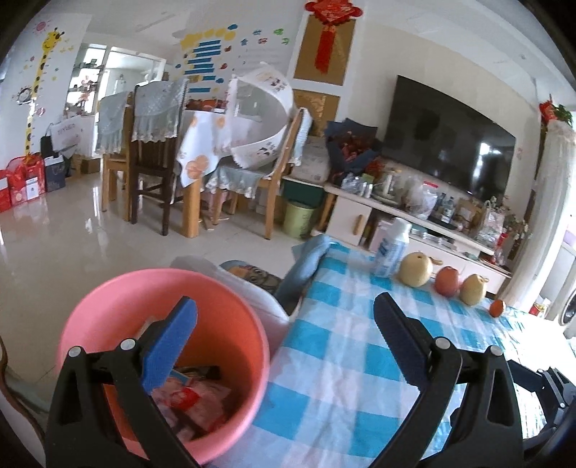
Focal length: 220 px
Looking at this photo, is the pink bin at pixel (108,306) farther from the camera than the surface at (473,262)? (yes/no) Answer: no
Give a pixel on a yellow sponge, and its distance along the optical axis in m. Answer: There isn't a yellow sponge in this view.
Kindly provide the distance between the surface at (238,237) and the surface at (394,159). [m] Answer: approximately 1.27 metres
How far does the surface at (346,175) lie from the point of view of this shot? [m] Answer: approximately 1.40 metres
